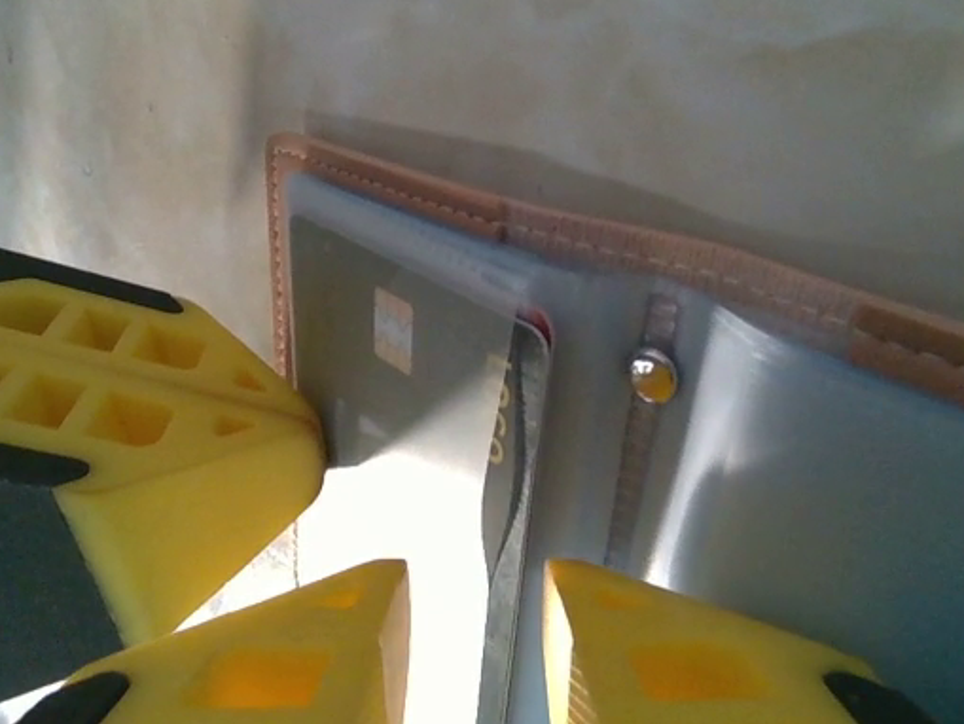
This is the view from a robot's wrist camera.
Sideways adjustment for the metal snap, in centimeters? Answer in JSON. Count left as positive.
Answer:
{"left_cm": -2.0}
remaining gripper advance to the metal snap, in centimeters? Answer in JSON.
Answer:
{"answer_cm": 0.8}
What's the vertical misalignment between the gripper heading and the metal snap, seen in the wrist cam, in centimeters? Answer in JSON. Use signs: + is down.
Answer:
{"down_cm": -2.8}
